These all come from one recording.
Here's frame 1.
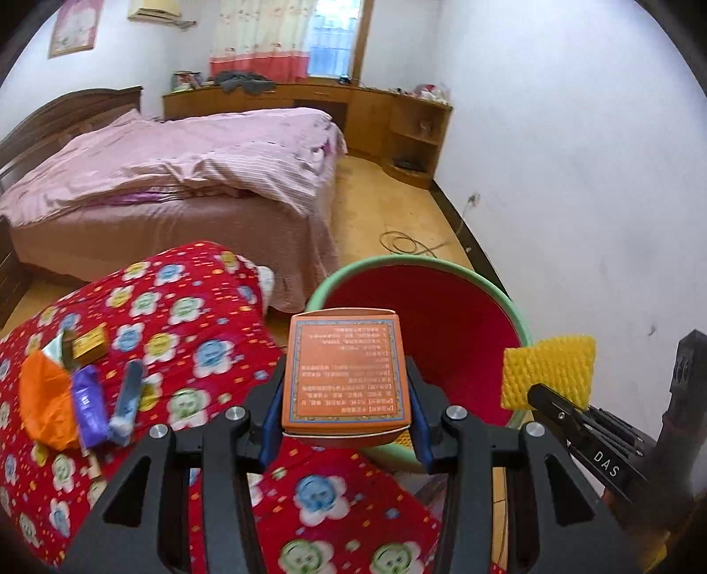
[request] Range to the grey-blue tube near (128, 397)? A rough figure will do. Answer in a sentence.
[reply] The grey-blue tube near (128, 397) has a depth from the camera of 16 cm.
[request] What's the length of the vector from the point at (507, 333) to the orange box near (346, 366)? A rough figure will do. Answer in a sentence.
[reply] The distance separating the point at (507, 333) and the orange box near (346, 366) is roughly 27 cm.
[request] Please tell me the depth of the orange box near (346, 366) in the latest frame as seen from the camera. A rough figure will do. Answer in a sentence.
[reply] The orange box near (346, 366) in the latest frame lies at roughly 9 cm from the camera.
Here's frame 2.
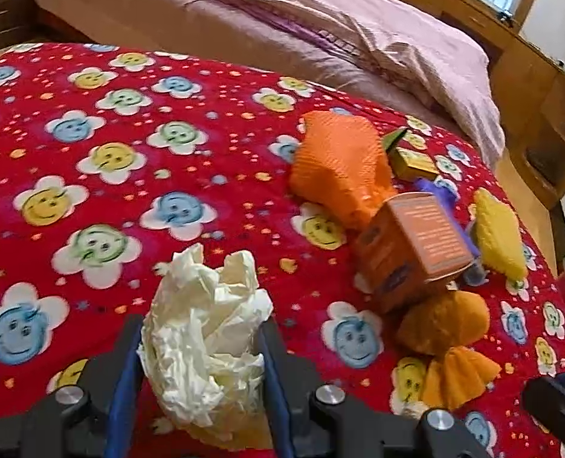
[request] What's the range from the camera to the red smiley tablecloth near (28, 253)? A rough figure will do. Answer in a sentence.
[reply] The estimated depth of the red smiley tablecloth near (28, 253) from the camera is 15 cm.
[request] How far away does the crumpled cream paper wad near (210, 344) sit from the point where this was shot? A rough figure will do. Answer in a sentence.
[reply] The depth of the crumpled cream paper wad near (210, 344) is 10 cm.
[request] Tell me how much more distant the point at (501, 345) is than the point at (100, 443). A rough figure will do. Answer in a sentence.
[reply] The extra depth of the point at (501, 345) over the point at (100, 443) is 16 cm.
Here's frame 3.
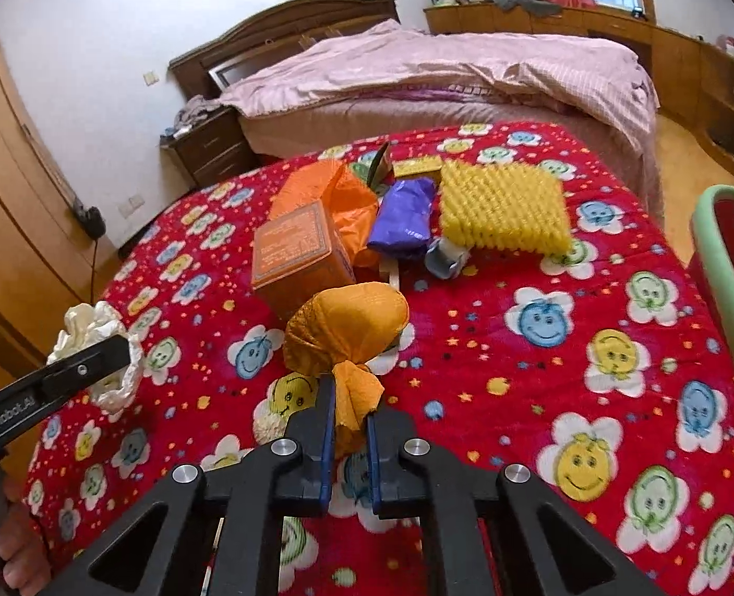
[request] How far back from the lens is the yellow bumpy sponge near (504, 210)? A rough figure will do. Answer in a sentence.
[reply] The yellow bumpy sponge near (504, 210) lies at roughly 16 cm from the camera.
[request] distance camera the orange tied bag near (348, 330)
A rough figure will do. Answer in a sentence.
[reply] The orange tied bag near (348, 330) sits 13 cm from the camera.
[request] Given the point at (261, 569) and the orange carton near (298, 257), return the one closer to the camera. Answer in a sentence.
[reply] Weighing the point at (261, 569) against the orange carton near (298, 257) for camera distance, the nearer is the point at (261, 569).
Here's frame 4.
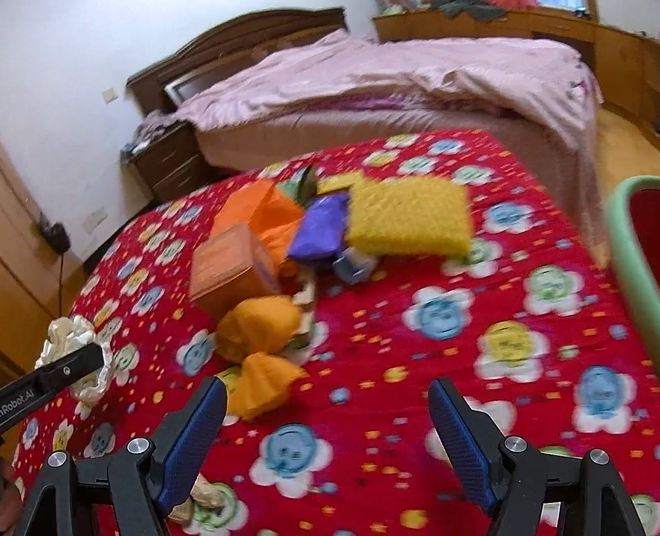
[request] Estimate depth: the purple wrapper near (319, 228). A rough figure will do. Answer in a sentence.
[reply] In camera coordinates, the purple wrapper near (319, 228) has a depth of 21 cm.
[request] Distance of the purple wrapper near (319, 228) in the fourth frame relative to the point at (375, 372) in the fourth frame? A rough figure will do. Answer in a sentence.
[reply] The distance separating the point at (375, 372) in the fourth frame and the purple wrapper near (319, 228) in the fourth frame is roughly 10 cm.
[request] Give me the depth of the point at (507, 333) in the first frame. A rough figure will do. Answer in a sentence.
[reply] The distance between the camera and the point at (507, 333) in the first frame comes out to 28 cm.
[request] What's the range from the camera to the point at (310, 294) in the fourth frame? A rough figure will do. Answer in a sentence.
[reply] In camera coordinates, the point at (310, 294) in the fourth frame has a depth of 19 cm.
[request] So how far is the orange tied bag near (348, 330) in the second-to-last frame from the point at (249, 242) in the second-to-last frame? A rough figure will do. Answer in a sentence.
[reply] Between the orange tied bag near (348, 330) in the second-to-last frame and the point at (249, 242) in the second-to-last frame, the distance is 18 cm.
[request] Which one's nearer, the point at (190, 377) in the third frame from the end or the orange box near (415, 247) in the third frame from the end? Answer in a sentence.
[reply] Of the two, the point at (190, 377) in the third frame from the end and the orange box near (415, 247) in the third frame from the end, the one nearest the camera is the point at (190, 377) in the third frame from the end.
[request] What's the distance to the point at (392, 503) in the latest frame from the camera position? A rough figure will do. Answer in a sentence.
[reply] The point at (392, 503) in the latest frame lies at roughly 10 cm from the camera.
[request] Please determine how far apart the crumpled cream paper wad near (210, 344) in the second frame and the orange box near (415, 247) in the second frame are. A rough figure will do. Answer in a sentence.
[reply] A straight line from the crumpled cream paper wad near (210, 344) in the second frame to the orange box near (415, 247) in the second frame would be 12 cm long.
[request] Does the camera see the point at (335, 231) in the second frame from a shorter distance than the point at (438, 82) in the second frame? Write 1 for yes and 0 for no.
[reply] 1
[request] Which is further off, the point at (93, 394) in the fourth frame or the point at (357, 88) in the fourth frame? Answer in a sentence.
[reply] Of the point at (93, 394) in the fourth frame and the point at (357, 88) in the fourth frame, the camera is farther from the point at (357, 88) in the fourth frame.
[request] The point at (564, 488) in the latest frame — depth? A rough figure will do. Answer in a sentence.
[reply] From the lens, the point at (564, 488) in the latest frame is about 5 cm away.
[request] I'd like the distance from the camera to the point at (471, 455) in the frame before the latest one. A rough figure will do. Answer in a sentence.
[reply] From the lens, the point at (471, 455) in the frame before the latest one is about 11 cm away.
